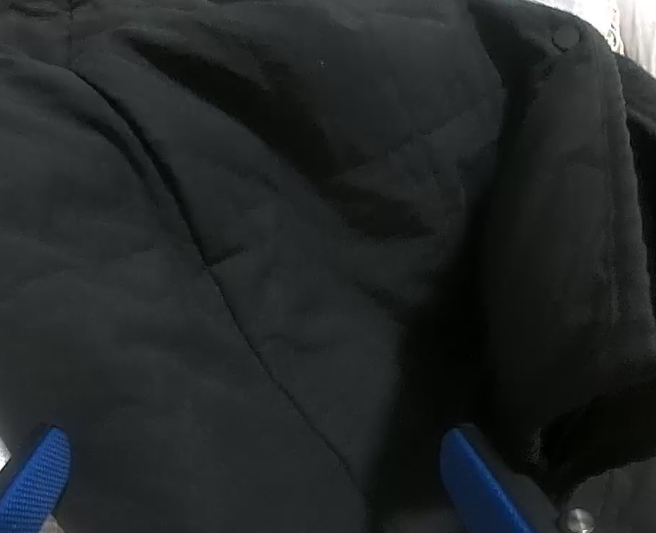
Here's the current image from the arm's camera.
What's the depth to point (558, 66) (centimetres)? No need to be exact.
It's roughly 15 centimetres from the lens.
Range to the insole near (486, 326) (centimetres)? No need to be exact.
The camera can't see the insole from here.
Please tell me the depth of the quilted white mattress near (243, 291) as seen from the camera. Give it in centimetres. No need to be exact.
This image doesn't seem to have a quilted white mattress in it.
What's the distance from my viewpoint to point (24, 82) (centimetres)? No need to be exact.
12 centimetres from the camera.
